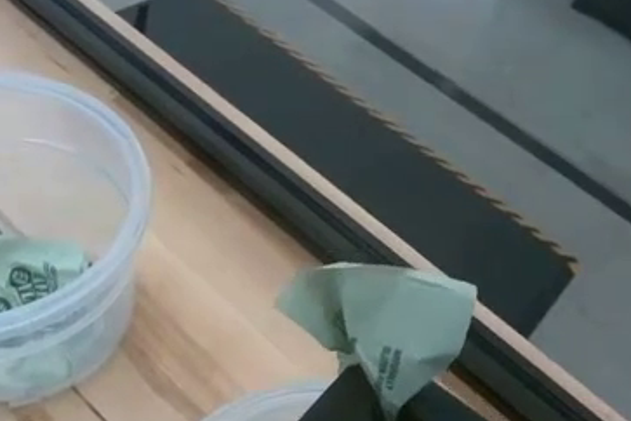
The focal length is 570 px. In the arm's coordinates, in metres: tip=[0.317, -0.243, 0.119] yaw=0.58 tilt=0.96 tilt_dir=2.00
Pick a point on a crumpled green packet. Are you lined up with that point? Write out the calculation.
Crumpled green packet: at (379, 327)
Spot straight below the gripper: (379, 383)
Gap right in the picture ≈ -0.005 m
Gap up in the picture ≈ 0.001 m
Picture right, in the arm's axes = (cos(yaw), sin(yaw)) = (cos(0.58), sin(0.58)) = (0.836, 0.548)
Picture up, in the arm's axes = (-sin(yaw), cos(yaw)) = (-0.548, 0.836)
Move = gap right * picture right + gap up * picture up = -0.005 * (0.836, 0.548) + 0.001 * (-0.548, 0.836) = (-0.005, -0.002) m
Target = tip + move = (0.317, -0.243) + (-0.005, -0.002) = (0.312, -0.245) m
Distance to move = sqrt((-0.005)^2 + (-0.002)^2) = 0.005 m
Lined up (within 0.02 m)? 0.005 < 0.02, so yes
